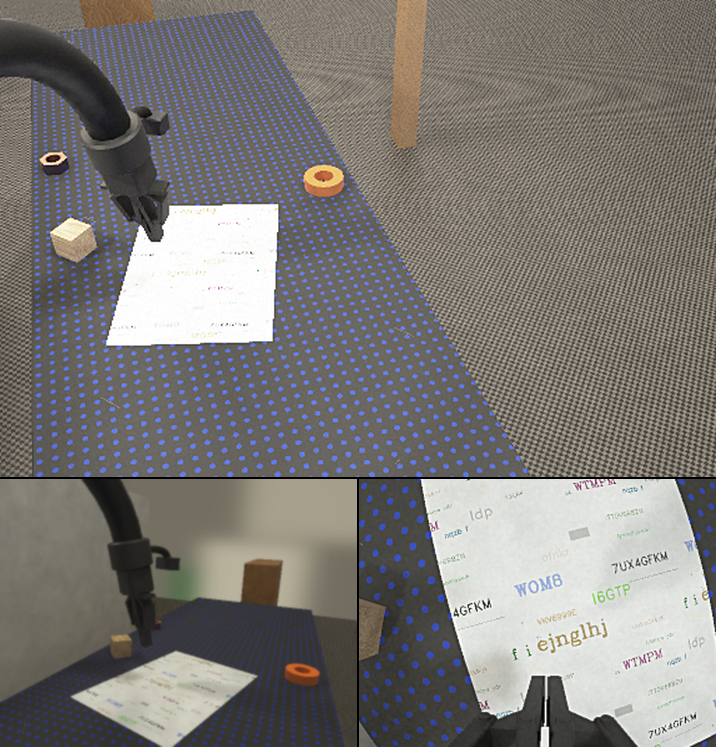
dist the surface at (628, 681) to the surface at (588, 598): 7 cm
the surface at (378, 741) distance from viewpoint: 21 cm
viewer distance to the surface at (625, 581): 21 cm
